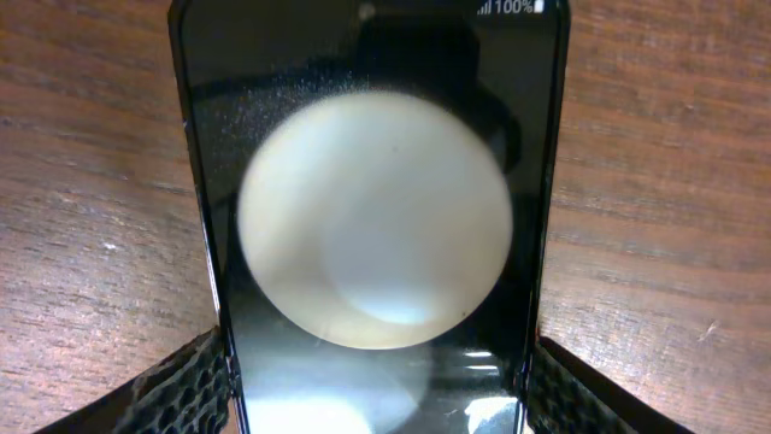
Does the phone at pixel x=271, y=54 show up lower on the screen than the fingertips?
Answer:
no
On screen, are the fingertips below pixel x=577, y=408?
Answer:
no
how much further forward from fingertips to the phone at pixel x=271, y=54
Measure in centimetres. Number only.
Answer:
1.4
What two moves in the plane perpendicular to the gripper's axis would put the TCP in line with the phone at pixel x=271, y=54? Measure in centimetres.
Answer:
left: 2.2, then up: 6.7
